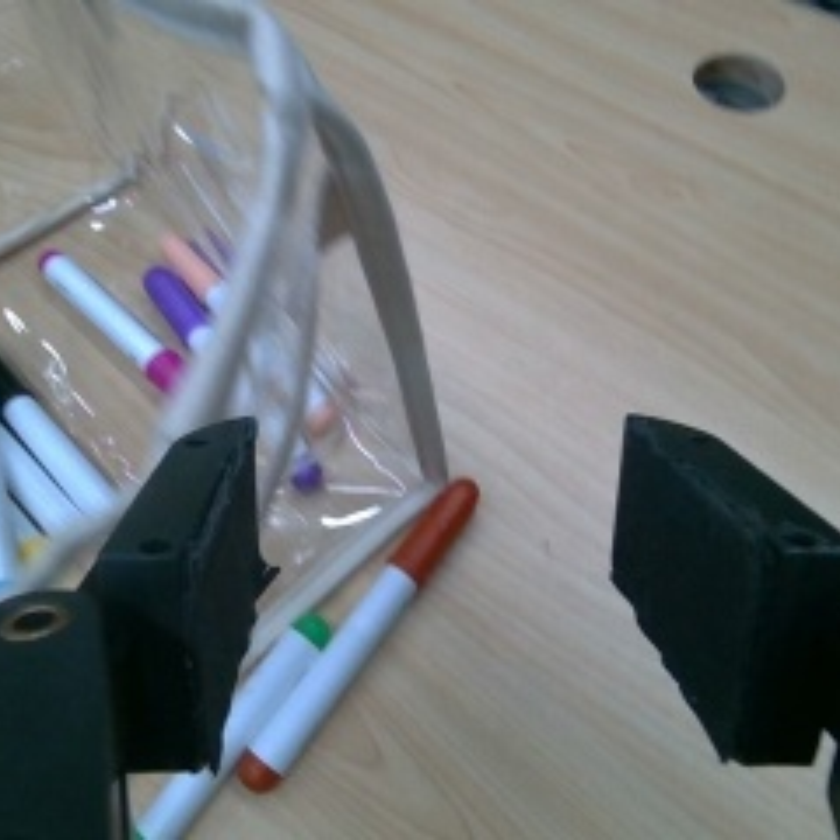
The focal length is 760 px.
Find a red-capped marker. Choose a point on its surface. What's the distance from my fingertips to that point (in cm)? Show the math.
Where the fingertips would meet: at (433, 464), depth ≈ 11.2 cm
Red-capped marker: at (274, 750), depth ≈ 25.2 cm
Forward = object depth - fingertip depth = 25.2 - 11.2 = 14.0 cm
Right of the fingertips ≈ -4.2 cm
Down from the fingertips ≈ 10.4 cm
Straight-line distance = √(forward² + right² + down²) = √(14.0² + (-4.2)² + 10.4²) = 17.9 cm
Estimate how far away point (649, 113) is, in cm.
41.1
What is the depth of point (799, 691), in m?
0.073
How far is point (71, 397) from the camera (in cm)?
33.7
